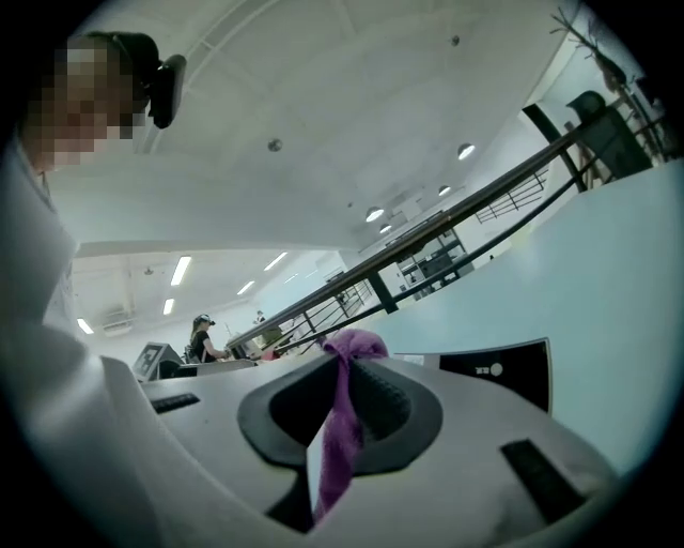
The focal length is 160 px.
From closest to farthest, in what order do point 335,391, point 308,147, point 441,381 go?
point 441,381
point 335,391
point 308,147

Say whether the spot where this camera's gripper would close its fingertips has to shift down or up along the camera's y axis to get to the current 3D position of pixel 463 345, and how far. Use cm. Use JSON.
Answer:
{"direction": "down", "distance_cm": 8.5}

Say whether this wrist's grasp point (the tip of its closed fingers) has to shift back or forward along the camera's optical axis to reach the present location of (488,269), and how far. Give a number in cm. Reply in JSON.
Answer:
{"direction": "forward", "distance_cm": 35.8}

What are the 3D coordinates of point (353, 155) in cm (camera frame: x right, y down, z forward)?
(22.7, -260.0, 316.1)

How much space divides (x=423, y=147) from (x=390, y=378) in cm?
530.6

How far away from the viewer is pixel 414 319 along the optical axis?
50.1cm

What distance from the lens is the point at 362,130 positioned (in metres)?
2.620

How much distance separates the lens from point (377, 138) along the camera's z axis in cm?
294.5

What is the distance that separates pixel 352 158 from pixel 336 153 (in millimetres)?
478

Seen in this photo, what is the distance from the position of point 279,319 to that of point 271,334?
130.3 cm

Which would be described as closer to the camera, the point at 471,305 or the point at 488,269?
the point at 471,305

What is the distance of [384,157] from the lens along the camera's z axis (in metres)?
3.563

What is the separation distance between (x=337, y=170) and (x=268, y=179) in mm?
1572

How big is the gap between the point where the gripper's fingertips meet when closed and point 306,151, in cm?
341.2

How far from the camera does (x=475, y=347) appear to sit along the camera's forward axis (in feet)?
0.722

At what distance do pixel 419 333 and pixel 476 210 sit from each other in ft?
2.044

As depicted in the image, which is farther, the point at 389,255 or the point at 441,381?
the point at 389,255

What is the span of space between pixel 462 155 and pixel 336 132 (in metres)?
3.449

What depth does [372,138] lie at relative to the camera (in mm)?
2901

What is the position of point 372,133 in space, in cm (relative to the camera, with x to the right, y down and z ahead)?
(62.1, -292.5, 276.5)

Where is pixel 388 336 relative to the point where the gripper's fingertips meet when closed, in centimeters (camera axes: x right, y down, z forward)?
(15.5, 15.9, 38.8)

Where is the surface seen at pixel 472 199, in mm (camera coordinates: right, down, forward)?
(580, -322, 570)

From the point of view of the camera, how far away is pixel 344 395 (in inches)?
3.69

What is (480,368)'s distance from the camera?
0.092 m

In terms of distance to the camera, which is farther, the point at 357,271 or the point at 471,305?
the point at 357,271

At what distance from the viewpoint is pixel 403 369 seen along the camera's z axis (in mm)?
74

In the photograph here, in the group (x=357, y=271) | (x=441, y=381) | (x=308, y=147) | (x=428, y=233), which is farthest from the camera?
(x=308, y=147)
